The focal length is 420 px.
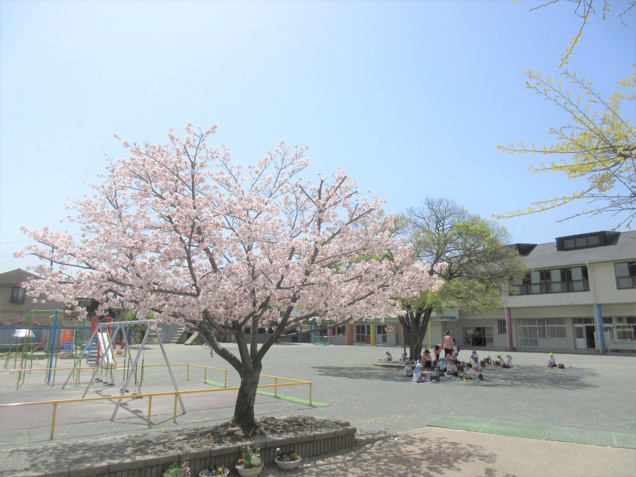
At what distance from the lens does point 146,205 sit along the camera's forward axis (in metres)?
8.05

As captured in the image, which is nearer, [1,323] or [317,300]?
[317,300]

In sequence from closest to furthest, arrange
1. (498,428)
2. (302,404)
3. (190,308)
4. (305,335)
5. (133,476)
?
(133,476) → (190,308) → (498,428) → (302,404) → (305,335)

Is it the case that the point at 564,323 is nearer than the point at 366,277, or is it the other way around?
the point at 366,277

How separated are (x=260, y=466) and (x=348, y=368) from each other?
16.7 metres

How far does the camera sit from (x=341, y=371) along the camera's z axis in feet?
68.3

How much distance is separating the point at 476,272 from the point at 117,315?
46.4m

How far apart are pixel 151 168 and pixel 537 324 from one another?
37.5m

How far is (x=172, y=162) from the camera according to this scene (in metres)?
8.09

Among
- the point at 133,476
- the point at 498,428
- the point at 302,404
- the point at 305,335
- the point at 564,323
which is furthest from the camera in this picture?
the point at 305,335

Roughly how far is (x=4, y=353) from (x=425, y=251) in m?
33.4

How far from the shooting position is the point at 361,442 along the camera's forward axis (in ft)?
26.2

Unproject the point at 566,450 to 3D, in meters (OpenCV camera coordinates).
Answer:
(4.23, 3.62, 7.20)

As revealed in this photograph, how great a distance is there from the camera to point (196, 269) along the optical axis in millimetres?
8797

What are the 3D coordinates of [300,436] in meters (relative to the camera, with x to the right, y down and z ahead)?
(-0.30, 3.42, 7.27)

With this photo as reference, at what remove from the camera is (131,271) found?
7402mm

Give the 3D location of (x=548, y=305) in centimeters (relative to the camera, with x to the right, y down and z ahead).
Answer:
(1898, 551, 3481)

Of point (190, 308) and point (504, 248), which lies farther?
point (504, 248)

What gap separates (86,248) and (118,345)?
40091 mm

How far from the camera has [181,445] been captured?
22.4 feet

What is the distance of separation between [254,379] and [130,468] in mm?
2666

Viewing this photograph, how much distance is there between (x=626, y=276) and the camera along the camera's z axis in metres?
30.9

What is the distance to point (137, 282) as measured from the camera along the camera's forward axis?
6.81 m
